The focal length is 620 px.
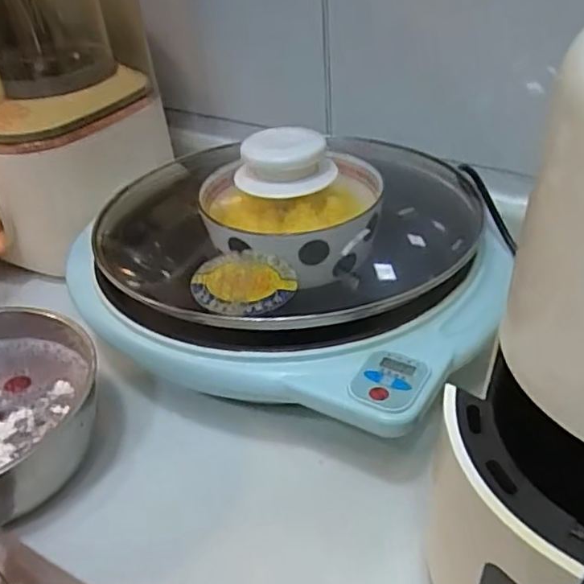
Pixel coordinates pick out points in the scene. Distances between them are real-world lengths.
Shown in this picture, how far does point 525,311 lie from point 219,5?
2.047ft

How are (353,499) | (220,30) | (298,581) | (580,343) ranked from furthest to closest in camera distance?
(220,30) → (353,499) → (298,581) → (580,343)

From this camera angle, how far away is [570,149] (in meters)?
0.257

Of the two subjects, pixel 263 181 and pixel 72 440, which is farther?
pixel 263 181

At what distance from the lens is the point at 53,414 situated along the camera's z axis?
44.7cm

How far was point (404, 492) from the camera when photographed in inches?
16.58

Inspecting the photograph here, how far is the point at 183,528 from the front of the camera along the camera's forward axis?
41.5cm

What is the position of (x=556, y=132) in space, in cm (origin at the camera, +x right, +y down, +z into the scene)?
(11.0, -6.5, 26.2)

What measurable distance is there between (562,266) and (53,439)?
0.322m

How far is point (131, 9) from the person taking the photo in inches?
30.47

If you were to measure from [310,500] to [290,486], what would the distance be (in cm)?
1.9

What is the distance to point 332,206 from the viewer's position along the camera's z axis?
50.0 centimetres

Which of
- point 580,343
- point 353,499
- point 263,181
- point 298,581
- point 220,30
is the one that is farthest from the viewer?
point 220,30

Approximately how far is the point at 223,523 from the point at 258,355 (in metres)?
0.122

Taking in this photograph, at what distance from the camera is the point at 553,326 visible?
0.290 meters

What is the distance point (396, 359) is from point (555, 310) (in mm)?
139

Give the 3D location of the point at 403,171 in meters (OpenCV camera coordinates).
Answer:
(0.110, -0.116, 0.621)

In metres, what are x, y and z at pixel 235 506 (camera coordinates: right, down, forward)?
(-0.041, 0.154, 0.428)

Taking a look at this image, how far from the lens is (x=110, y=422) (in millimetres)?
493

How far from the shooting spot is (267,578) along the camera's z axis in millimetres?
379

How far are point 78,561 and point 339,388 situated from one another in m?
0.206

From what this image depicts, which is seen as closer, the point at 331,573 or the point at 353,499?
the point at 331,573

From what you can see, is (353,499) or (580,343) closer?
(580,343)
